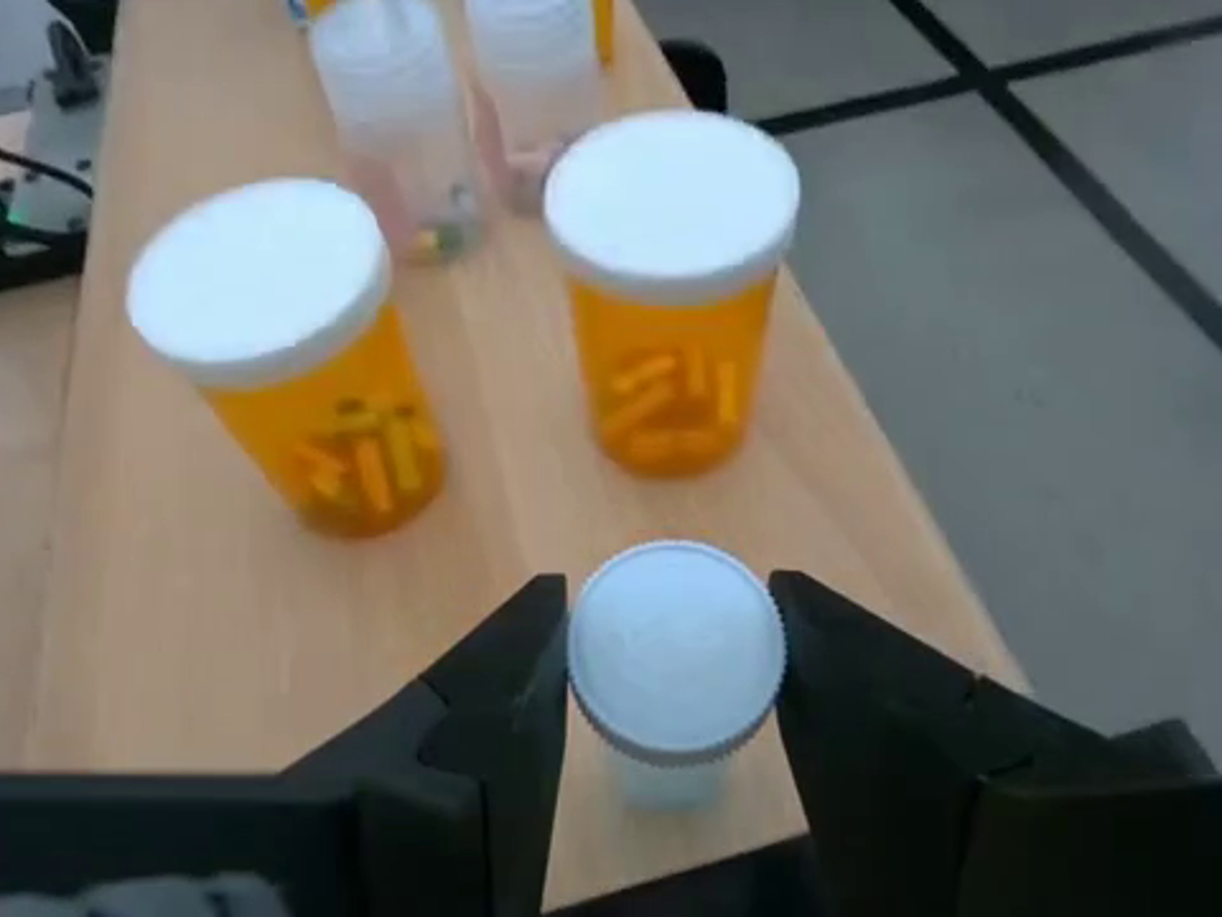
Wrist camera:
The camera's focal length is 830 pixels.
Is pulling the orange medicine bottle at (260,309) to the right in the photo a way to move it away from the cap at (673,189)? no
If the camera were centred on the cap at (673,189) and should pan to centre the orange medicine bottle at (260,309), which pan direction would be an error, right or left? right
